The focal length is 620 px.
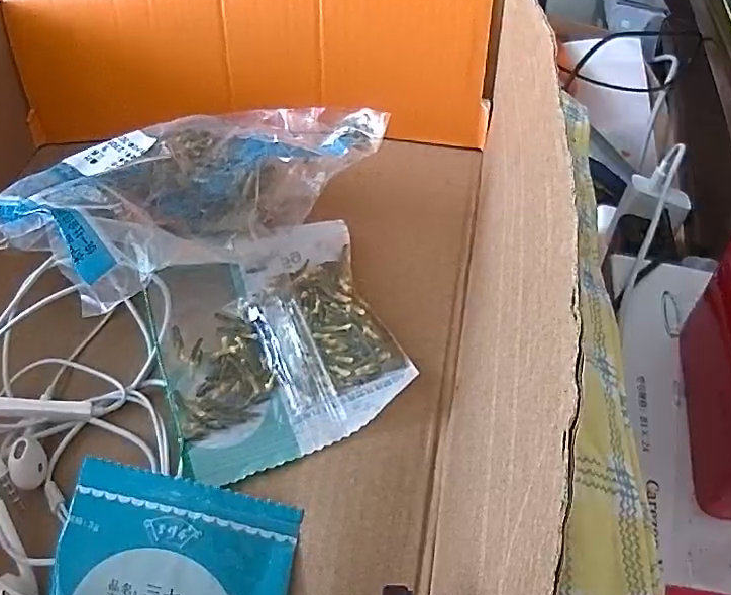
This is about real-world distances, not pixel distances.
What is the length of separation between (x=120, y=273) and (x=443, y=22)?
0.158m

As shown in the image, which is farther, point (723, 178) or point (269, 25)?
point (723, 178)

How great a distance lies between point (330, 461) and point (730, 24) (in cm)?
54.7

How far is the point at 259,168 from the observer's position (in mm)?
219

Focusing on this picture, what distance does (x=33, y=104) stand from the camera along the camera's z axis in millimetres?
287

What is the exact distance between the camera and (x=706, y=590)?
0.215 m

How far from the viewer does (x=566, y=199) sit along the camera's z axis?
0.352 ft

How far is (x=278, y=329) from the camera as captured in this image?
0.647 feet

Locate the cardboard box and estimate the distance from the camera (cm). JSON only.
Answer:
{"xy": [260, 26], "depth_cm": 25.3}

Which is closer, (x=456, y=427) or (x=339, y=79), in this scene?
(x=456, y=427)

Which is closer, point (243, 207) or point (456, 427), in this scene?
point (456, 427)

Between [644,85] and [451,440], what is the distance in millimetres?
618

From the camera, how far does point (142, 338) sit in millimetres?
211

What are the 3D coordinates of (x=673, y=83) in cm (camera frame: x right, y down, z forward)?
(31.9, -25.1, 59.4)

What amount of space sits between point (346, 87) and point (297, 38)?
1.26 inches

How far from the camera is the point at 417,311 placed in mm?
211

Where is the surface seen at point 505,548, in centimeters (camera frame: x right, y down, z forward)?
(2.2, 3.9, 9.0)

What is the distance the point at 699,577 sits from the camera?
219mm
